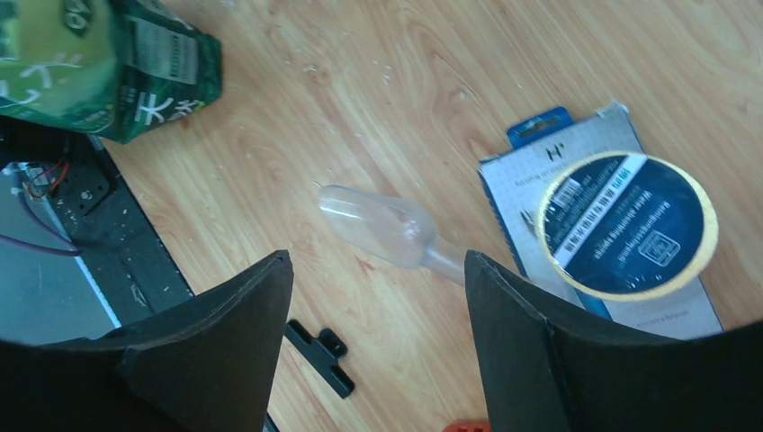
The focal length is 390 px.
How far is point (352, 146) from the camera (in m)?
0.38
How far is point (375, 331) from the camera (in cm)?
39.7
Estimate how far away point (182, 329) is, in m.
0.07
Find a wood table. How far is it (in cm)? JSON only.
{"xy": [360, 99], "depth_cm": 37.7}
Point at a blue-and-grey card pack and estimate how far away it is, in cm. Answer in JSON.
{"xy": [558, 144], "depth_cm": 30.0}
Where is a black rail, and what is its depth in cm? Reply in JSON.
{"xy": [99, 207], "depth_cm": 48.1}
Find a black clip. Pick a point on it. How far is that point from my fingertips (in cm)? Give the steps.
Where the fingertips would meet: at (362, 260), depth ≈ 14.9 cm
Black clip: at (319, 355), depth ≈ 40.3 cm
Ahead = object depth - fingertip depth = 40.3 - 14.9 = 25.4 cm
Right of the fingertips ≈ -5.4 cm
Down from the fingertips ≈ 13.0 cm
Straight-line distance = √(ahead² + right² + down²) = √(25.4² + (-5.4)² + 13.0²) = 29.0 cm
